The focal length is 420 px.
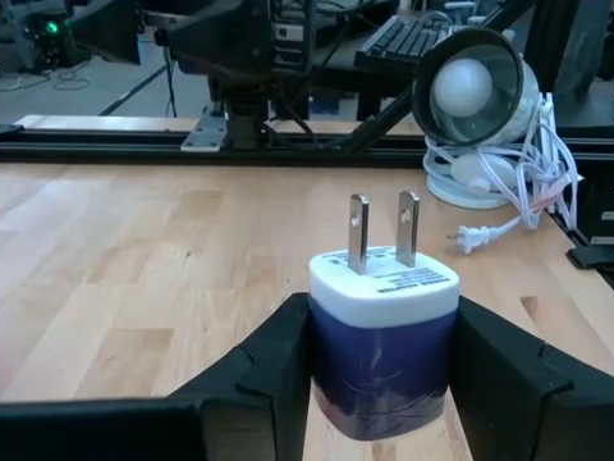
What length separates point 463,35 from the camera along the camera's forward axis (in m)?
0.386

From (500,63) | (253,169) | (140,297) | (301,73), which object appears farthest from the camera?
(253,169)

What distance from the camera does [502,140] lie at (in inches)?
16.23

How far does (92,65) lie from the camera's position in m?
3.982

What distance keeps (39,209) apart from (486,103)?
0.479 meters

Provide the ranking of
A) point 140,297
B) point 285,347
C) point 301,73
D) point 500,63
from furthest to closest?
point 500,63, point 140,297, point 301,73, point 285,347

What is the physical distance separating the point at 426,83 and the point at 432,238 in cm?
15.9

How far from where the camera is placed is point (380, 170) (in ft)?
1.750

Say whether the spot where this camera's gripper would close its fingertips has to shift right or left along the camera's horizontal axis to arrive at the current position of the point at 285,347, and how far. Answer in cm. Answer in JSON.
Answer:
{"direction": "left", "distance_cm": 2.2}

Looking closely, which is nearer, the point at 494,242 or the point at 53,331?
the point at 53,331

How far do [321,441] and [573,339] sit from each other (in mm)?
206

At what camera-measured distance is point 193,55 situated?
0.286 m

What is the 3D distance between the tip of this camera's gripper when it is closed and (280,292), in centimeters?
24.5

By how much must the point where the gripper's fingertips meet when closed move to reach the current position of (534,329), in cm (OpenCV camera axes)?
(15.8, 5.7, 19.9)

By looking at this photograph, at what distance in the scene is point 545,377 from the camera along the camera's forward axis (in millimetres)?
60

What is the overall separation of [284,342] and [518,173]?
0.393 metres

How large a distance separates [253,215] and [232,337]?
6.55 inches

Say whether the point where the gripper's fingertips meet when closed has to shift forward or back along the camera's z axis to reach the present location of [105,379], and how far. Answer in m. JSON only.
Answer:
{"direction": "forward", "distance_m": 0.172}

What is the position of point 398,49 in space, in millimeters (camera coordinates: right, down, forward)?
(157, -310, 701)

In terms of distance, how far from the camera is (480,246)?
1.308ft

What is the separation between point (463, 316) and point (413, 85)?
38.4 cm

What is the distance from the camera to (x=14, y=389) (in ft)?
0.904

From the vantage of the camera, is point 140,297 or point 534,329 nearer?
point 534,329

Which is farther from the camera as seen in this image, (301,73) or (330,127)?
(330,127)

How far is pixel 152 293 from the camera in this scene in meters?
0.349

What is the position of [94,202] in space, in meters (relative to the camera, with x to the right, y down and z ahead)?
(-0.233, -0.030, 0.470)

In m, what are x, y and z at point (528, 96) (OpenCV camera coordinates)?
(0.220, -0.133, 0.396)
